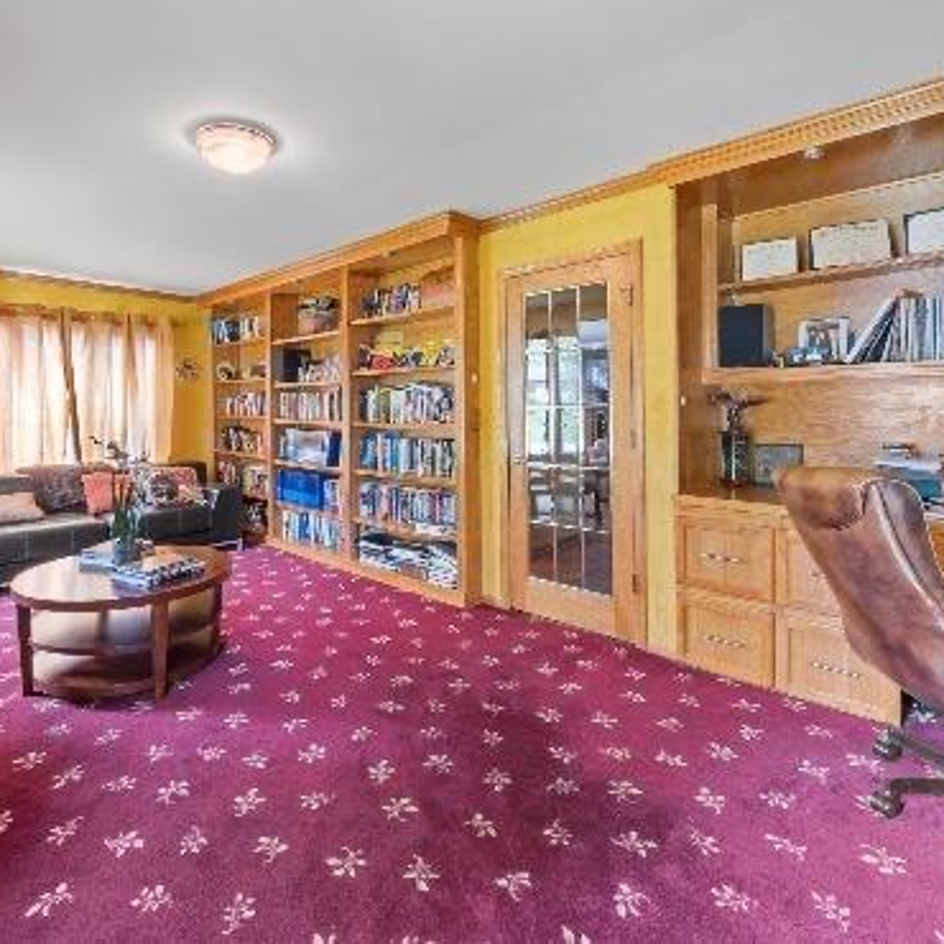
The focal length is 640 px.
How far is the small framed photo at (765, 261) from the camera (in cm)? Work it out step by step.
Edge pixels: (739, 263), (799, 255)
Real size: about 27.2 cm
Apparent size = sqrt((799 - 739)^2 + (263 - 255)^2) = 61 px
Distance = focal length * real size / apparent size = 640 * 27.2 / 61 = 285.4 cm
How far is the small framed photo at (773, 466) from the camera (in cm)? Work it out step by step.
Edge pixels: (752, 461), (803, 461)
Real size: about 24.4 cm
Apparent size = 803 - 752 = 51 px
Distance = focal length * real size / apparent size = 640 * 24.4 / 51 = 306.2 cm
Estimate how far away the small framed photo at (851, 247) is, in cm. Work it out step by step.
Edge pixels: (809, 249), (892, 239)
Real size: about 34.5 cm
Apparent size = sqrt((892 - 809)^2 + (249 - 239)^2) = 84 px
Distance = focal length * real size / apparent size = 640 * 34.5 / 84 = 262.9 cm
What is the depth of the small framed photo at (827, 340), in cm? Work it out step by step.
Edge pixels: (797, 340), (851, 340)
Real size: about 23.4 cm
Apparent size = 851 - 797 = 54 px
Distance = focal length * real size / apparent size = 640 * 23.4 / 54 = 277.3 cm
